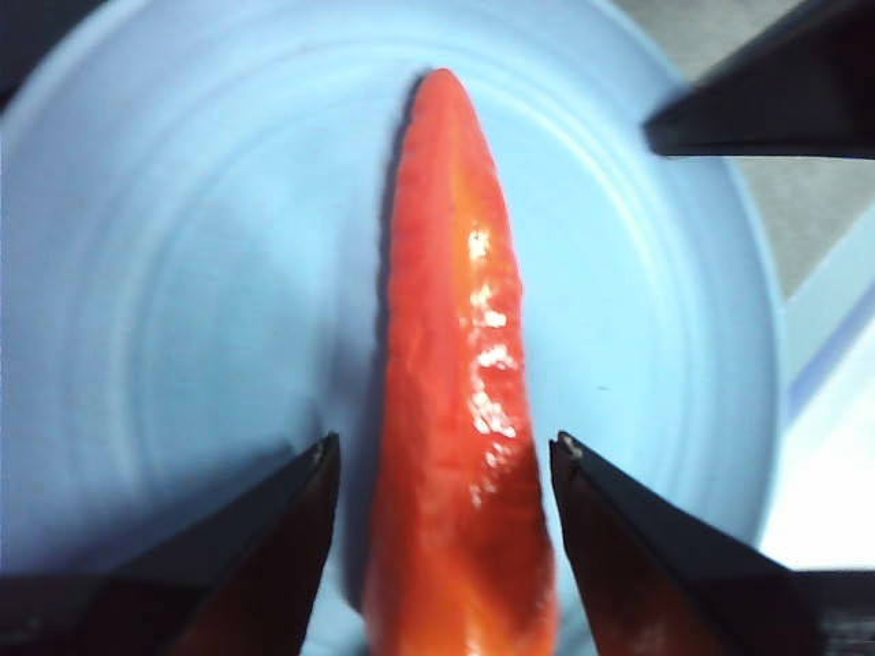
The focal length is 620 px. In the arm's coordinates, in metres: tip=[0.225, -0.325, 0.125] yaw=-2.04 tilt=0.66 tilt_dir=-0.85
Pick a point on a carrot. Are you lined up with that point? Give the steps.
Carrot: pixel (458, 343)
Going straight down, the gripper lands at: (447, 454)
Error right in the image: about -0.002 m
Error up in the image: about 0.021 m
Image right, in the arm's axes = (cos(yaw), sin(yaw)) = (cos(-2.04), sin(-2.04)) = (-0.452, -0.892)
Image up, in the arm's axes = (-sin(yaw), cos(yaw)) = (0.892, -0.452)
Move = error right * image right + error up * image up = -0.002 * (-0.452, -0.892) + 0.021 * (0.892, -0.452) = (0.020, -0.008) m
Target = tip + move = (0.225, -0.325) + (0.020, -0.008) = (0.245, -0.333) m
Distance to move = sqrt(0.020^2 + (-0.008)^2) = 0.022 m
Lined up (within 0.02 m)? 0.022 >= 0.02, so no
